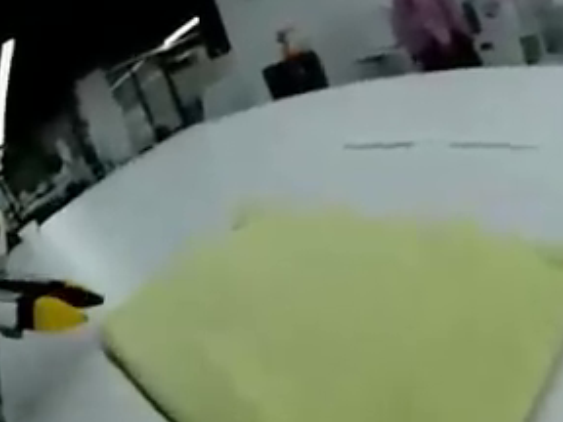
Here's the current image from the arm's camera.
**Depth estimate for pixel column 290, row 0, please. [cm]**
Its depth is about 286.7 cm.

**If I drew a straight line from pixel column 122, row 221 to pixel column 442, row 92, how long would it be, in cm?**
Around 69.1 cm.

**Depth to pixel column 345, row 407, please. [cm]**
Roughly 18.8 cm from the viewpoint.

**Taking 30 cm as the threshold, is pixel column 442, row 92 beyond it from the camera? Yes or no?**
Yes

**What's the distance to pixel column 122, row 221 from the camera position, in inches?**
Looks like 31.9 in.

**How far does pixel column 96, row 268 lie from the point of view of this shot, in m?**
0.608 m from the camera.

